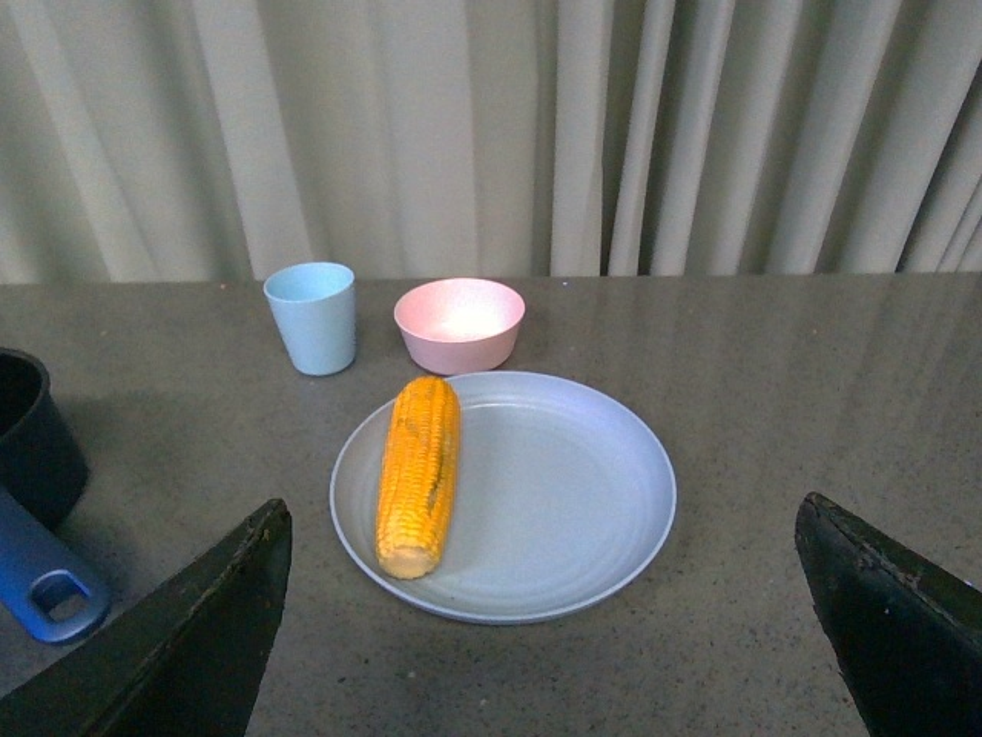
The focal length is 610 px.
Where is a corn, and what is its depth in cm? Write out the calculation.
Location: (418, 484)
Endpoints: (382, 474), (455, 481)
Apparent span = sqrt((455 - 382)^2 + (481 - 474)^2) = 73 px
Real span: about 4.6 cm
Distance from the camera = focal length * real span / apparent span = 610 * 4.6 / 73 = 38.4 cm
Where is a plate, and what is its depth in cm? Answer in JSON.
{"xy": [563, 505], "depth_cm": 40.6}
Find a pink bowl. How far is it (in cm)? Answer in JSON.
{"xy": [458, 323], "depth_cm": 60.2}
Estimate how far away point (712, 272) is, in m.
0.731
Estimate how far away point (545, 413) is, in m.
0.479
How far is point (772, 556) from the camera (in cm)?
37.6
